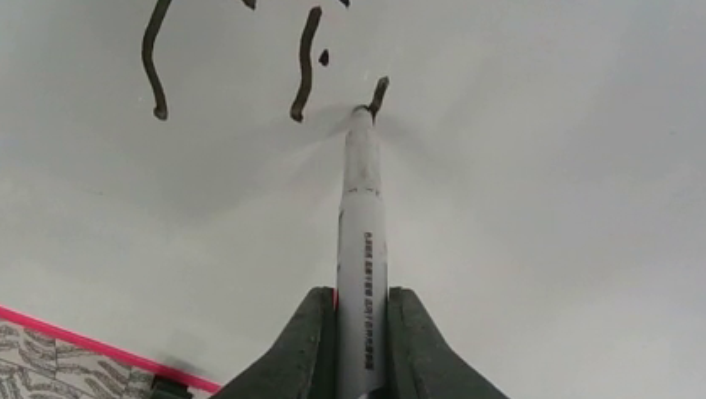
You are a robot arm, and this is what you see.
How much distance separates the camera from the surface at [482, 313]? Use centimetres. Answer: 22.2 cm
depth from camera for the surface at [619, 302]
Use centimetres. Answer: 21.2 cm
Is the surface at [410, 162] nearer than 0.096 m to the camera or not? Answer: Nope
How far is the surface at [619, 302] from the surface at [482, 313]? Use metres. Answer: 0.040 m
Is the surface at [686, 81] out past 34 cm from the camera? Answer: Nope
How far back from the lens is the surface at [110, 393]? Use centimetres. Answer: 27.6 cm
